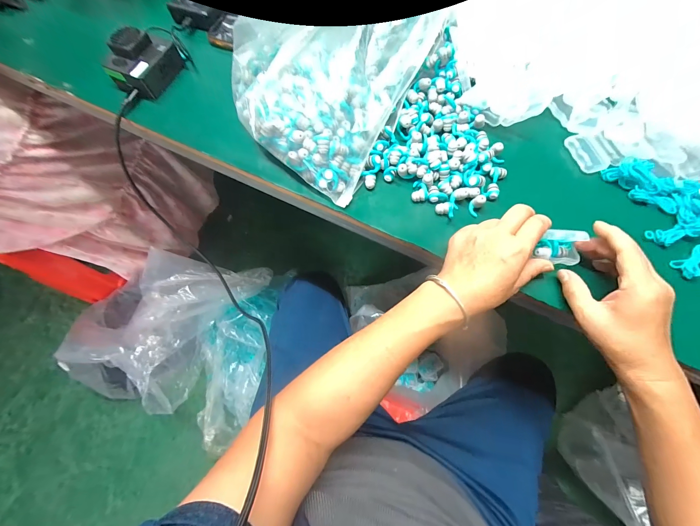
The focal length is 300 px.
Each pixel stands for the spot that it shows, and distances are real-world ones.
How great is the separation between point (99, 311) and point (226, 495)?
0.915 meters

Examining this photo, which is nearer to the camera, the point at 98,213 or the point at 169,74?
the point at 169,74

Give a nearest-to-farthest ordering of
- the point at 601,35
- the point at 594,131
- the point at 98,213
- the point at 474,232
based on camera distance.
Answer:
the point at 474,232, the point at 594,131, the point at 601,35, the point at 98,213

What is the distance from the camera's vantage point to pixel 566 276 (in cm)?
30.8

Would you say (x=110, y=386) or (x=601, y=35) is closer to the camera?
(x=601, y=35)

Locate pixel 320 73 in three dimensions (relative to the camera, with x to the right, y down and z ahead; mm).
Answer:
(-33, -211, 330)

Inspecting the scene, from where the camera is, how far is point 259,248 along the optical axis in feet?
3.685

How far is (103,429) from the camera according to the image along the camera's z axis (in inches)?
38.44

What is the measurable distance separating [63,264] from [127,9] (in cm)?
63.3

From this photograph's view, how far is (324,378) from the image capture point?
27.0cm

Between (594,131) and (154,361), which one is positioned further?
(154,361)

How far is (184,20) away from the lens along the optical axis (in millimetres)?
438

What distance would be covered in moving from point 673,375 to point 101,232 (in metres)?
1.021

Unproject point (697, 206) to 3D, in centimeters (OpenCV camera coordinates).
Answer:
(39.6, -6.4, 33.9)

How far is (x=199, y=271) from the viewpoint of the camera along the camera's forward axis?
32.85 inches

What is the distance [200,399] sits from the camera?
0.957 m

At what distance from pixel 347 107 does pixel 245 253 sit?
872 millimetres

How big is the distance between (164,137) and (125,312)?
693 mm

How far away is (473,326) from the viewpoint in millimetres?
604

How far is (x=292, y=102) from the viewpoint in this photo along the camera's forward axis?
329mm

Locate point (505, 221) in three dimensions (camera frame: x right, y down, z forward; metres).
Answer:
(0.155, -0.041, 0.296)

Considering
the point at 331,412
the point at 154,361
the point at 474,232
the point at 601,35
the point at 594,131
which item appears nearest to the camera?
the point at 331,412

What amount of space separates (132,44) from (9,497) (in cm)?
134.8
